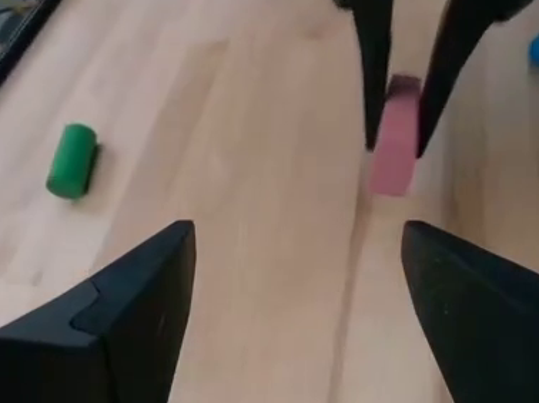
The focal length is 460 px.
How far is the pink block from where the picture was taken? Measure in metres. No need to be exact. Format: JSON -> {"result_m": 0.18}
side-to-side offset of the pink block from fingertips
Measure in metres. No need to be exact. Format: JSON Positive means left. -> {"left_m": -0.05}
